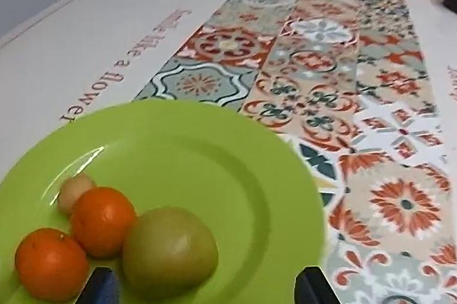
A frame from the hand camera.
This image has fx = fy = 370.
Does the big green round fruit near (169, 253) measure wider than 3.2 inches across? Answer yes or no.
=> No
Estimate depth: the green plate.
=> 11 inches
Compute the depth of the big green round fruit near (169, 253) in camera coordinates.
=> 7 inches
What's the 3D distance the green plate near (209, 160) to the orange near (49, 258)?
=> 5 inches
